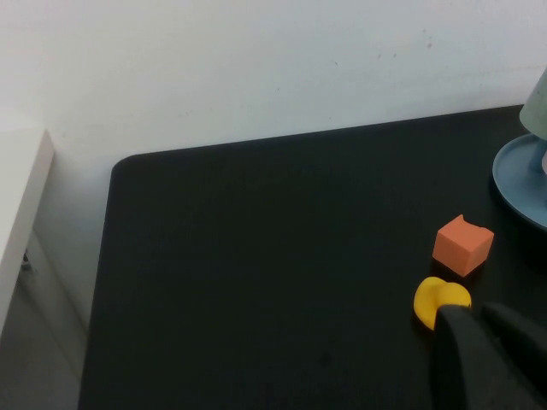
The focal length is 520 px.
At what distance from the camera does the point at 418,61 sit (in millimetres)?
725

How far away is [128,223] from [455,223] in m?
0.38

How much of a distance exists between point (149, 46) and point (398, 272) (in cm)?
41.1

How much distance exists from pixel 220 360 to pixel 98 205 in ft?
1.42

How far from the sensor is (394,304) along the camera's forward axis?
515mm

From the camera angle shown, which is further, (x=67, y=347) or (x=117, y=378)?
(x=67, y=347)

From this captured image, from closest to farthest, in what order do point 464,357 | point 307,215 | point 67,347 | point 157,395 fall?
point 464,357, point 157,395, point 307,215, point 67,347

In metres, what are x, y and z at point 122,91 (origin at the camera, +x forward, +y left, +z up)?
(0.695, 0.203, 0.158)

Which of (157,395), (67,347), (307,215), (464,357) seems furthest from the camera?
(67,347)

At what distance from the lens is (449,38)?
70.9 centimetres

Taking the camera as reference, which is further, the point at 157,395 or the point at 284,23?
the point at 284,23

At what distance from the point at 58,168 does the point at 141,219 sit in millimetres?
208

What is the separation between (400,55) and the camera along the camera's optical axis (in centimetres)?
71.6

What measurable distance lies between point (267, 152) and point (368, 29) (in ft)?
0.70

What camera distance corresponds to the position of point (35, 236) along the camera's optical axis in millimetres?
816

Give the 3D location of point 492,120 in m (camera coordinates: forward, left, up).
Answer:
(0.773, -0.321, 0.132)

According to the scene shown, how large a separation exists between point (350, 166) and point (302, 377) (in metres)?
0.33

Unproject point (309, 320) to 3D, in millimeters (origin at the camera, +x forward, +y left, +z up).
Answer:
(505, -34, -108)

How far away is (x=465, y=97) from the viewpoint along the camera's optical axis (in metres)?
0.77

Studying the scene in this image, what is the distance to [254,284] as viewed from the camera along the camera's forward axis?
1.792 ft

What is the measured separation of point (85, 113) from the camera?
709mm

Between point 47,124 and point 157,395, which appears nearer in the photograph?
point 157,395

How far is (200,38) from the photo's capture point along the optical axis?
2.164 feet
